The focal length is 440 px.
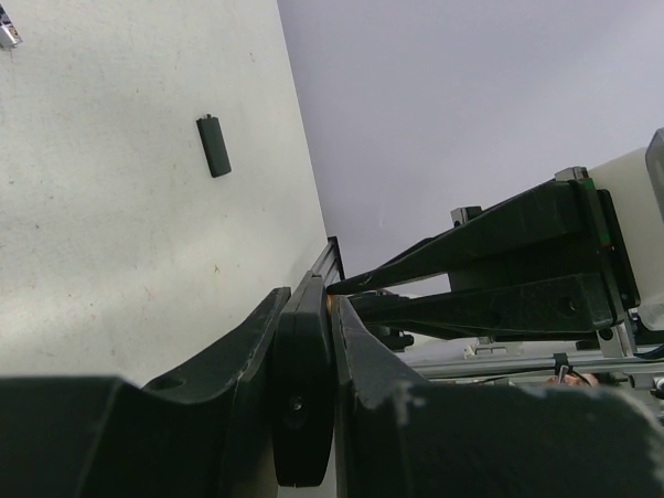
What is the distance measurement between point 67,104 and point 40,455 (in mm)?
285

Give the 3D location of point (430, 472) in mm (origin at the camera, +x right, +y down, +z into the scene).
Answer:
(7, 15, 30)

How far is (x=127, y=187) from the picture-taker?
11.82 inches

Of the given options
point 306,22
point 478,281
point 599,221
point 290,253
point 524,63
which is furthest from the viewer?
point 306,22

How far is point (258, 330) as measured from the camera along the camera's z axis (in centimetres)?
10.3

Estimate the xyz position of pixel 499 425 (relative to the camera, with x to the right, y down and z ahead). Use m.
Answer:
(0.012, 0.013, 0.032)

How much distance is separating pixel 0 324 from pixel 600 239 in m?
0.268

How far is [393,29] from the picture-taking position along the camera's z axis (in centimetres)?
71.4

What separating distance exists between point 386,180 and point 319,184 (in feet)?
0.414

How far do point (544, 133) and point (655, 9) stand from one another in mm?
215

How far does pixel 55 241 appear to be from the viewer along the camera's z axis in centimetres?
23.7

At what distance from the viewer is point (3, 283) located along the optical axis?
0.205 m

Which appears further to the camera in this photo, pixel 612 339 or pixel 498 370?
pixel 498 370

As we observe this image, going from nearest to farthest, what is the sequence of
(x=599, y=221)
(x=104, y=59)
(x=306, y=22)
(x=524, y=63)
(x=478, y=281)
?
1. (x=599, y=221)
2. (x=478, y=281)
3. (x=104, y=59)
4. (x=524, y=63)
5. (x=306, y=22)

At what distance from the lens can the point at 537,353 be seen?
2.473ft

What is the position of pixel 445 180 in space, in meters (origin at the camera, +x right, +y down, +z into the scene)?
(0.200, -0.121, 0.771)

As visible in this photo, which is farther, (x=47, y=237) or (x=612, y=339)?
(x=47, y=237)

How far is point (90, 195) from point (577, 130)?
718 mm

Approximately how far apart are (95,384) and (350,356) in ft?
0.196

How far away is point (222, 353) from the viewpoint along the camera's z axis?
3.50 inches

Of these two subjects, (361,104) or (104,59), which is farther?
(361,104)

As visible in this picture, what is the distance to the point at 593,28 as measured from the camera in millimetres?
658

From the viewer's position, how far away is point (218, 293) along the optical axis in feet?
1.327
